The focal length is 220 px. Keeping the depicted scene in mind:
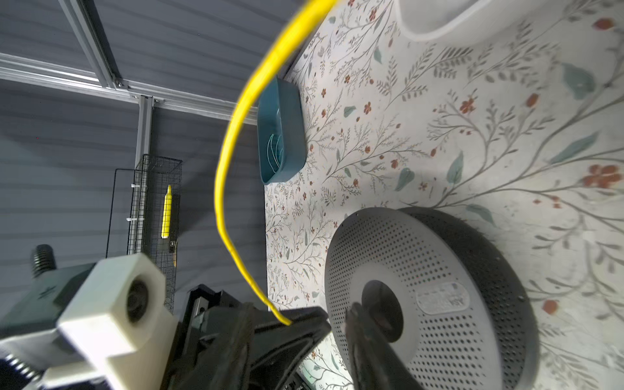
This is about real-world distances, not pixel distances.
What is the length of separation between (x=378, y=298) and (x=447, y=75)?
0.791ft

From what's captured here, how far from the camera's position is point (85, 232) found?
0.579 metres

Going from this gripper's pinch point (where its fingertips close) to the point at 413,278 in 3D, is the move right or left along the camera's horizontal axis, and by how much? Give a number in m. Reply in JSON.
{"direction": "right", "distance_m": 0.102}

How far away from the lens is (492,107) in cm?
20.0

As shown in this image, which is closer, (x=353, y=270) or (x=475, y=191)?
(x=475, y=191)

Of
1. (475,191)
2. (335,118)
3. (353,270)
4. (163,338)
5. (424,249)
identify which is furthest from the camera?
(335,118)

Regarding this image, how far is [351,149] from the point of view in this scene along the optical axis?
0.371 metres

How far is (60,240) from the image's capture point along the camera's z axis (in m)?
0.555

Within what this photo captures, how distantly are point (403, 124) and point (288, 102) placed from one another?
298 mm

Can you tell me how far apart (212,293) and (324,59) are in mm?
447

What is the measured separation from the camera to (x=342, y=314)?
27.7 centimetres

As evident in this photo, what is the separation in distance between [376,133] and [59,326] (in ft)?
1.112

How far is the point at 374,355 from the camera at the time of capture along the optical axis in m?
0.064

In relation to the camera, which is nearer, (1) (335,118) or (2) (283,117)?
(1) (335,118)

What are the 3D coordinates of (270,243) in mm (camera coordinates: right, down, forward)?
(-98, 162, 705)

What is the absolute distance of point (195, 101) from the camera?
0.753 m

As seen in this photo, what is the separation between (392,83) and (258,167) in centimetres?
61.5

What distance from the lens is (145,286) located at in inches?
4.35

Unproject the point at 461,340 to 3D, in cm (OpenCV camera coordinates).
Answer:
(11.8, 10.3, 16.0)

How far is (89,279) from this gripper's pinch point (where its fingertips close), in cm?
9.2

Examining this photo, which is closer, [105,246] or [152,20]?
[152,20]

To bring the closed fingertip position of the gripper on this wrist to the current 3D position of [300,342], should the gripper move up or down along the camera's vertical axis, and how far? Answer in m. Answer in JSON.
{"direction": "down", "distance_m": 0.038}

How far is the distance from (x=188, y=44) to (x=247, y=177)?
405 millimetres

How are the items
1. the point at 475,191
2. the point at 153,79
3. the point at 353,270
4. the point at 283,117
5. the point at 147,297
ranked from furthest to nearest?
1. the point at 153,79
2. the point at 283,117
3. the point at 353,270
4. the point at 475,191
5. the point at 147,297

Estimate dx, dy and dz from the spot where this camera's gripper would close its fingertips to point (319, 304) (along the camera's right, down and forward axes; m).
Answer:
(0.040, 0.167, 0.350)

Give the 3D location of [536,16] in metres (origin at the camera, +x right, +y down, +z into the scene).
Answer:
(0.191, -0.131, 0.177)

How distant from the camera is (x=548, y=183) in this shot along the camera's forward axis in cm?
16.8
